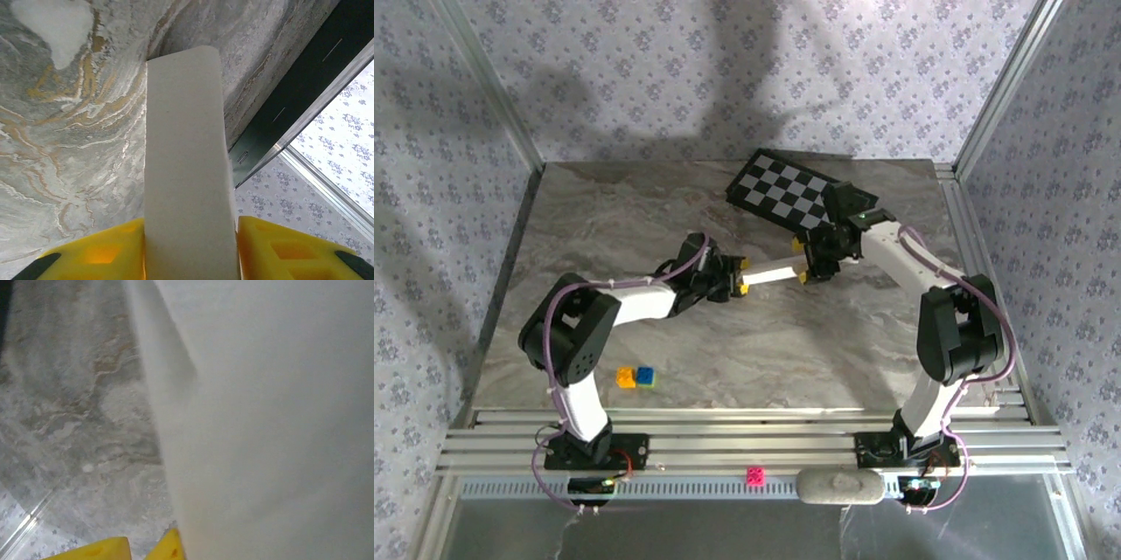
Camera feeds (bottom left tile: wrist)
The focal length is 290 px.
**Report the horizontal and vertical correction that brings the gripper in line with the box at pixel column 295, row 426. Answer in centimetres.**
5.0 cm right; 0.9 cm up

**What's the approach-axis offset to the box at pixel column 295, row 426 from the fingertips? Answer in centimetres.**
8.4 cm

